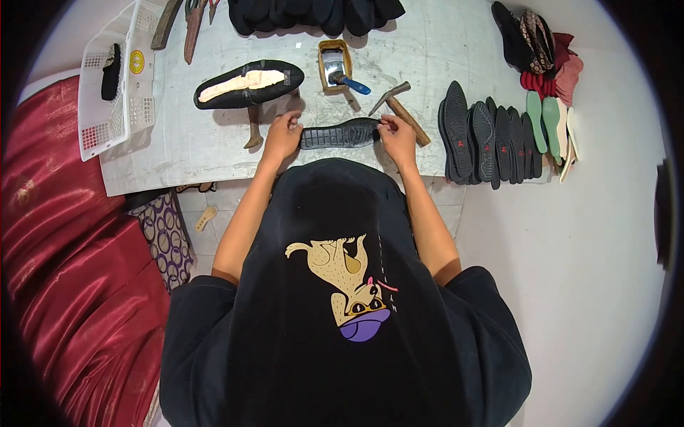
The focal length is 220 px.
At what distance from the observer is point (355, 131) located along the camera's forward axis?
0.561m

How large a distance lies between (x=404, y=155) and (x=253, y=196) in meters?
0.318

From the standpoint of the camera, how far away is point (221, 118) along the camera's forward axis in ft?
1.685

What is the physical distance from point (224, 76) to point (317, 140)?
0.298m

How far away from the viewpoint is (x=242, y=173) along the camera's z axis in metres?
0.583

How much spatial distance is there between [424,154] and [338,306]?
0.535m

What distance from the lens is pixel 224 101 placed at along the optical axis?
13.83 inches

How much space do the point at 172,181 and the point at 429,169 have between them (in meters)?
0.823

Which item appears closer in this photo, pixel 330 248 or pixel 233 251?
pixel 330 248

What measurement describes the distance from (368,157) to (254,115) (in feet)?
1.087

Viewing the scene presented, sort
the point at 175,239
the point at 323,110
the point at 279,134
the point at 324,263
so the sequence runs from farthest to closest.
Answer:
1. the point at 175,239
2. the point at 323,110
3. the point at 279,134
4. the point at 324,263

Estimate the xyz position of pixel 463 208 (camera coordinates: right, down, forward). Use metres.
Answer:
(0.966, -0.049, 1.473)

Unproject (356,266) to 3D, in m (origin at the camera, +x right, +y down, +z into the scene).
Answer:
(0.023, 0.060, 0.247)

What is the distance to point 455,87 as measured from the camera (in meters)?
0.497

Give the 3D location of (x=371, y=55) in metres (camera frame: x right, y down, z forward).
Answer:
(0.095, -0.425, 0.469)

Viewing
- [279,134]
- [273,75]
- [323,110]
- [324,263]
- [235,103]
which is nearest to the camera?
[324,263]

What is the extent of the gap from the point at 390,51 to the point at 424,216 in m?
0.451

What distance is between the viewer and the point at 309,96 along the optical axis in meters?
0.513

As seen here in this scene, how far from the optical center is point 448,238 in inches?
15.29

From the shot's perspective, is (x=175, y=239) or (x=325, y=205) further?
(x=175, y=239)

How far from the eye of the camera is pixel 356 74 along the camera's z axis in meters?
0.495

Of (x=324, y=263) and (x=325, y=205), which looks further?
(x=325, y=205)

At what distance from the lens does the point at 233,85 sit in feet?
1.083
